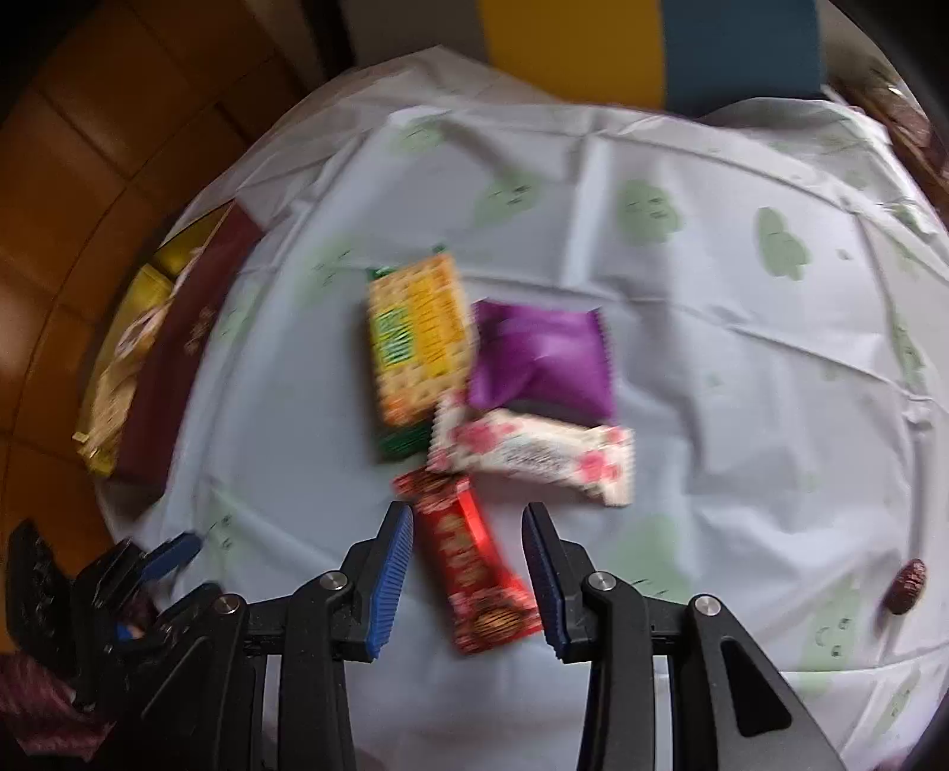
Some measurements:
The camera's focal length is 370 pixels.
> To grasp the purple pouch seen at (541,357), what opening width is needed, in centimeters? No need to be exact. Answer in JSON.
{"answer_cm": 6}
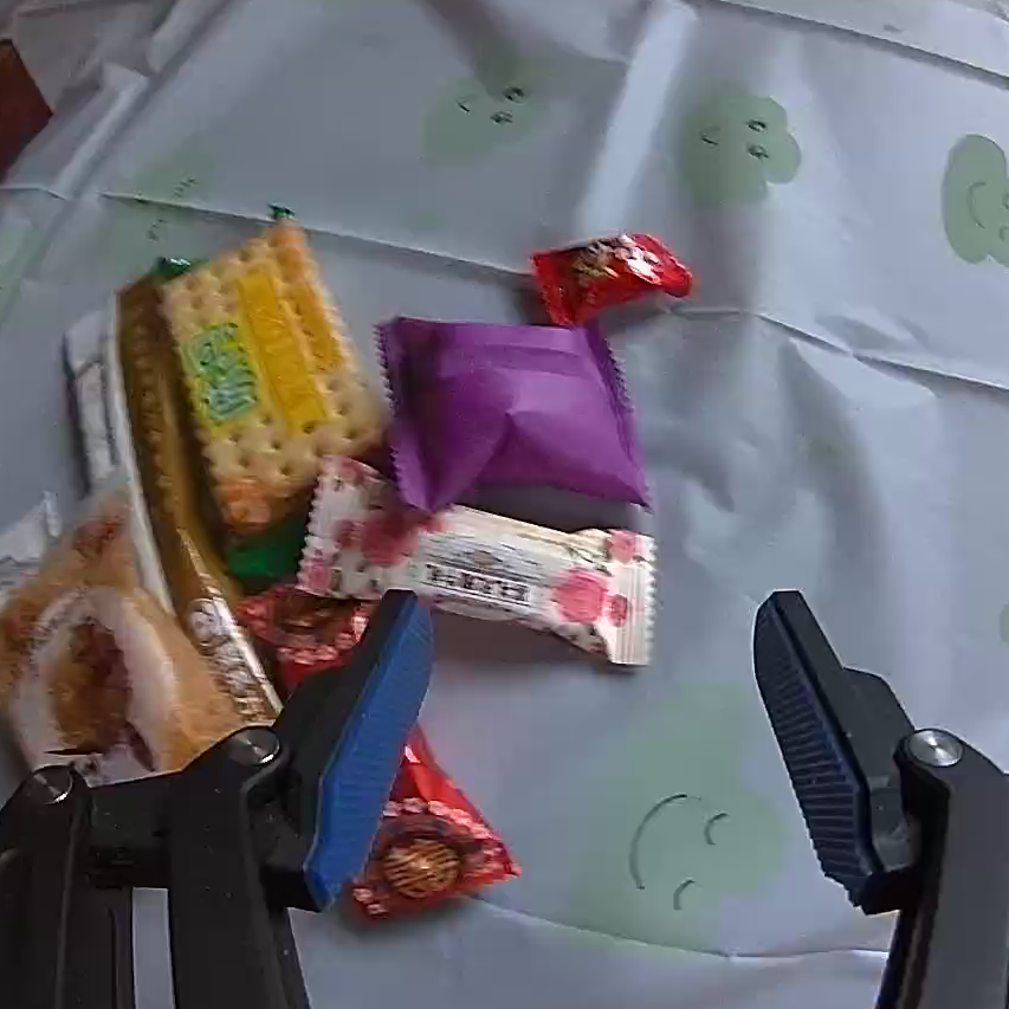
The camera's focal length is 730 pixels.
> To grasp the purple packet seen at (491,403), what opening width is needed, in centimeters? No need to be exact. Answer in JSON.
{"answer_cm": 4}
